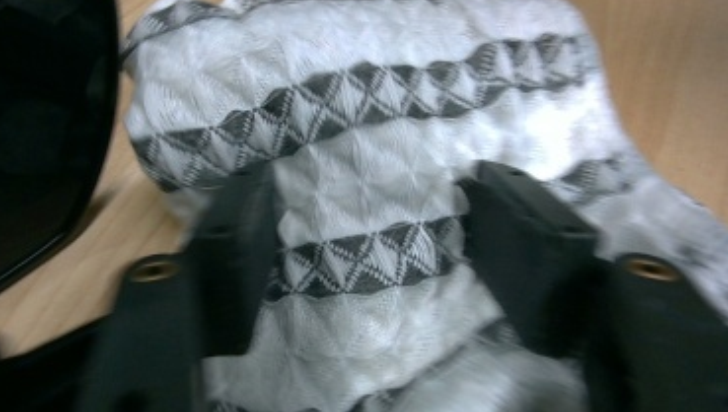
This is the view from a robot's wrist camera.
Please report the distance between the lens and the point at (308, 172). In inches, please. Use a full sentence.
In this image, the depth of the point at (308, 172) is roughly 3.7 inches.
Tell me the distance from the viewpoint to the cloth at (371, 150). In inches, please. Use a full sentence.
The photo places the cloth at (371, 150) at a depth of 3.7 inches.
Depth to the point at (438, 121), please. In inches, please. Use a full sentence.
From the lens, the point at (438, 121) is about 4.0 inches away.
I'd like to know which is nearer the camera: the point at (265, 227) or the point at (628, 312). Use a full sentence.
Of the point at (265, 227) and the point at (628, 312), the lower depth value goes to the point at (628, 312).
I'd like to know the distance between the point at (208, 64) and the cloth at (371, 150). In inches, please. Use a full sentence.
The real-world distance between the point at (208, 64) and the cloth at (371, 150) is approximately 1.6 inches.
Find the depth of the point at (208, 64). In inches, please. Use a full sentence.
The depth of the point at (208, 64) is 3.5 inches.
